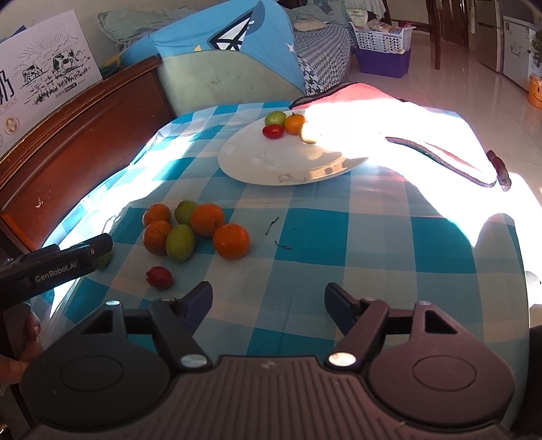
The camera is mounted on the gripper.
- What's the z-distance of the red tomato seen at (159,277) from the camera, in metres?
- 0.198 m.
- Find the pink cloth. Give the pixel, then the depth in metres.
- (390,122), 0.283 m
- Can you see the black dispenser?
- No.
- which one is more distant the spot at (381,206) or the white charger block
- Can't see any white charger block.
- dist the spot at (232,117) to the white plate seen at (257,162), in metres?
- 0.213 m.
